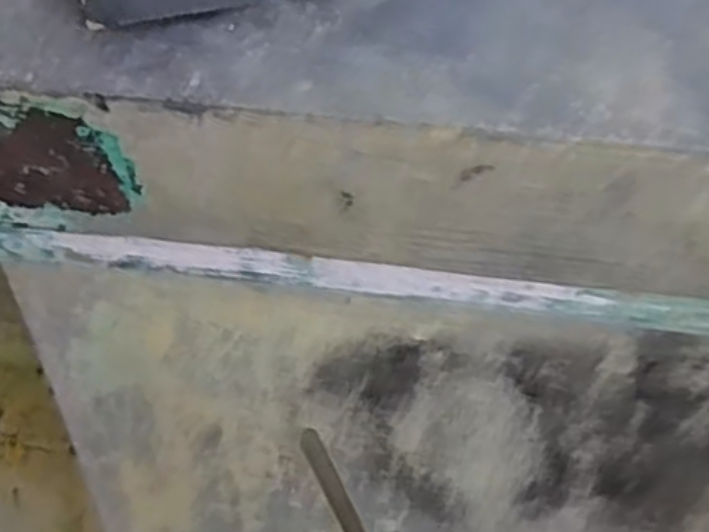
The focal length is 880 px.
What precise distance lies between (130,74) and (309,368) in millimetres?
213

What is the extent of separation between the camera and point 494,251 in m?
0.300

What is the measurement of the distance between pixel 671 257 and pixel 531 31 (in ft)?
0.288

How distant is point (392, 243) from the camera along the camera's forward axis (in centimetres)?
30.3

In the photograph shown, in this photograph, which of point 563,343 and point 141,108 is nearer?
point 141,108

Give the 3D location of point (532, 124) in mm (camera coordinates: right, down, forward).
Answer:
(53, -42, 261)

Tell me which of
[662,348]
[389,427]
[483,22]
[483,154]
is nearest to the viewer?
[483,154]

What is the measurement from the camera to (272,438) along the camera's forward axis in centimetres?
49.9

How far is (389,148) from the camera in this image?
0.266 metres

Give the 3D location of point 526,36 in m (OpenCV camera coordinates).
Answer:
(0.057, -0.077, 0.291)

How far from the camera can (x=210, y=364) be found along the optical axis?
44.8 cm

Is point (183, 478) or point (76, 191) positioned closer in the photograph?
point (76, 191)

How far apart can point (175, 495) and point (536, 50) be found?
1.298ft

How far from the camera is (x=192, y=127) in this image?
10.59 inches

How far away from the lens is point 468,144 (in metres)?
0.263

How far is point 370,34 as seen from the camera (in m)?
0.287

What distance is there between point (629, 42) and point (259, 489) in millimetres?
367

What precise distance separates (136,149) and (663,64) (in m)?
0.172

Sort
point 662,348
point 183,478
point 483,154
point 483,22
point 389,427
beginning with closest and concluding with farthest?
point 483,154 → point 483,22 → point 662,348 → point 389,427 → point 183,478

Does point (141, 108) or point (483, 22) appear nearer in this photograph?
point (141, 108)

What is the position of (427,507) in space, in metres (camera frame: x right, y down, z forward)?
(0.044, 0.145, 0.544)

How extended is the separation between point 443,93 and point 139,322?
0.224 metres

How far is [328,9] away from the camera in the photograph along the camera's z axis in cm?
29.4
